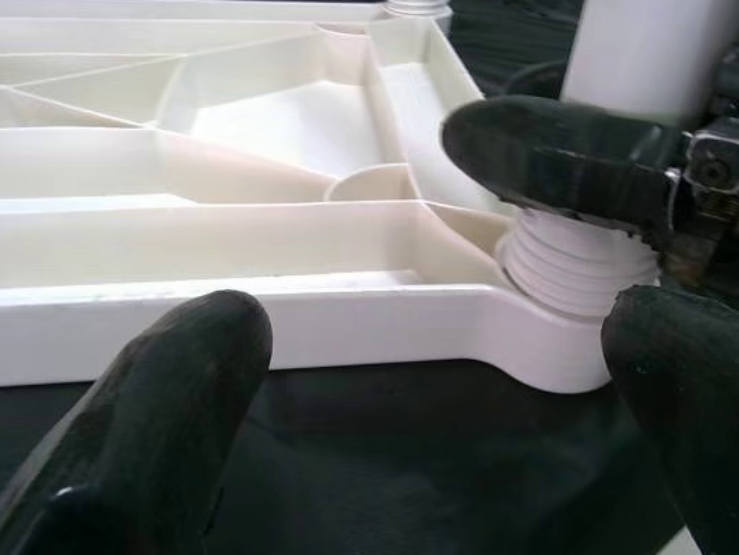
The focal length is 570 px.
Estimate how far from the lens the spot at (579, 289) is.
about 5.1 in
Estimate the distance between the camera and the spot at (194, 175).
about 8.4 in
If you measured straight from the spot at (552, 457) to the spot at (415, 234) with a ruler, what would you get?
about 3.0 in
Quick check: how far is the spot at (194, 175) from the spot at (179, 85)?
about 3.0 in
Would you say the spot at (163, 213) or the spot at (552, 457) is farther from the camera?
the spot at (163, 213)
